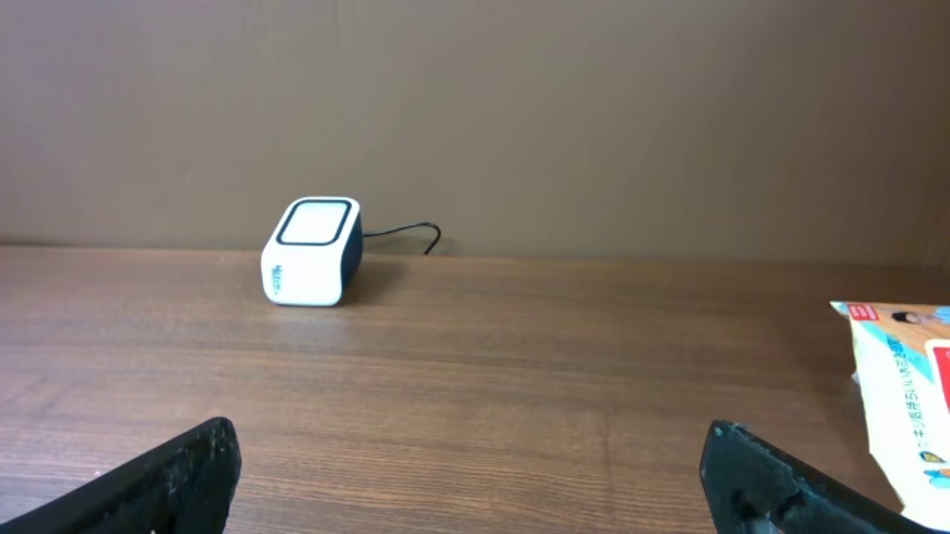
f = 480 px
**From the tips of the fingers, how far forward along the approach axis is the small white box-shaped scanner near (312, 257) in centimeters? Return JSON.**
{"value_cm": 38.9}

**How much more must the gripper move forward for its fingers to be level with the packet near (898, 331) in centimeters? Return JSON.**
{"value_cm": 23.9}

**I need to center on the packet near (898, 331). Shift left or right? Return JSON.**
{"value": "right"}

**Determine the left-right offset of the small white box-shaped scanner near (312, 257) from the fingertips. Measure in centimeters. Return JSON. Positive means right.**
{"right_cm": -16.8}

